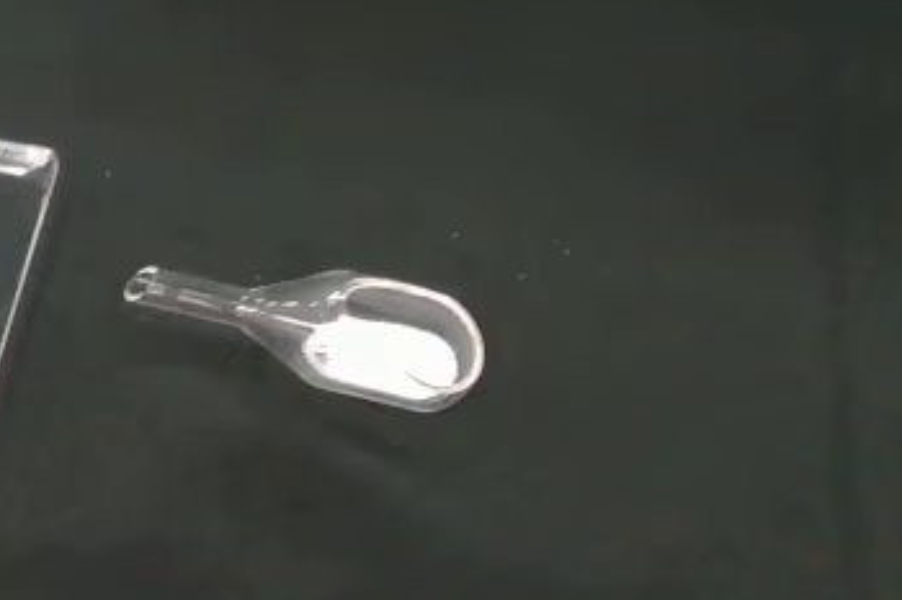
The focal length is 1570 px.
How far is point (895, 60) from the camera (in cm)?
57.1
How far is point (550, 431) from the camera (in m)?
0.462
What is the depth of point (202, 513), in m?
0.432
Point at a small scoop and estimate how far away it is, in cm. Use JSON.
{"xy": [395, 343], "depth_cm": 46.4}
